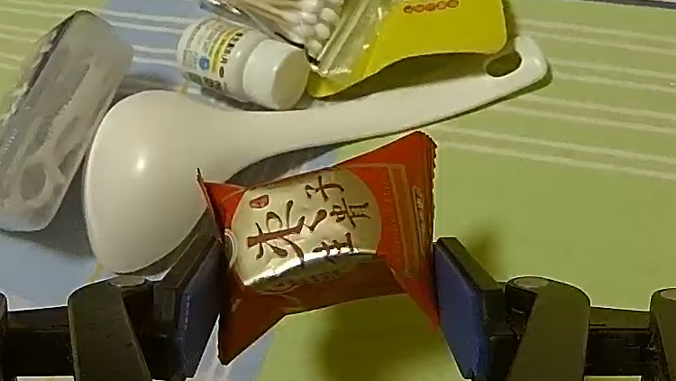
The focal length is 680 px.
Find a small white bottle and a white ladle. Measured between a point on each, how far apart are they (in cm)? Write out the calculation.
Small white bottle: at (241, 63), depth ≈ 24.9 cm
White ladle: at (156, 141), depth ≈ 23.3 cm
Offset in the image plane ≈ 4.0 cm
Depth offset = 24.9 - 23.3 = 1.6 cm
Distance = sqrt(offset in the image plane^2 + depth offset^2) = sqrt(4.0^2 + 1.6^2) = 4.3 cm
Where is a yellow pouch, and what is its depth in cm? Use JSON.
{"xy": [452, 6], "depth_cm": 24.6}
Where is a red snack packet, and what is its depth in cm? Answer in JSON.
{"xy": [336, 234], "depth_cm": 13.3}
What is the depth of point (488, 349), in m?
0.10
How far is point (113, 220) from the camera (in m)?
0.23
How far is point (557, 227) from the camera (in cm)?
20.9
